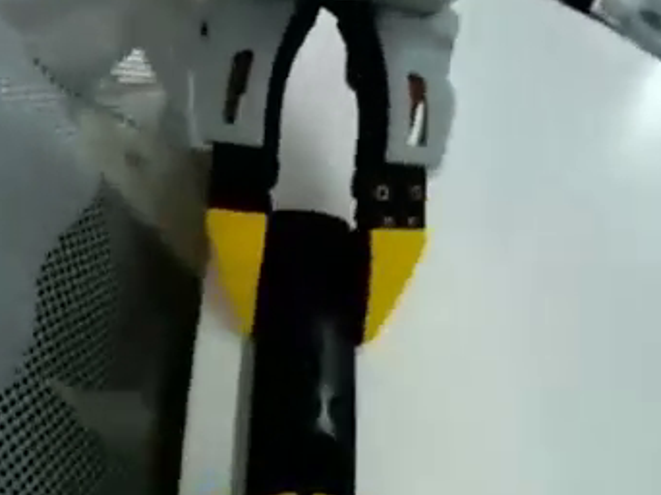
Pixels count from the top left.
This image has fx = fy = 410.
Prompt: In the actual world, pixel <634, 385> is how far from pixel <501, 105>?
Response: Around 0.222 meters.

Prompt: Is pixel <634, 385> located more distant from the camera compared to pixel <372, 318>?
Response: Yes.

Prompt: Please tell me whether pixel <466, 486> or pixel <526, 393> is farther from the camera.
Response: Pixel <526, 393>.

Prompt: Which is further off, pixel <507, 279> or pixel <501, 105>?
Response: Pixel <501, 105>.

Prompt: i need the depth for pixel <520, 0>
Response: Around 0.525 meters.

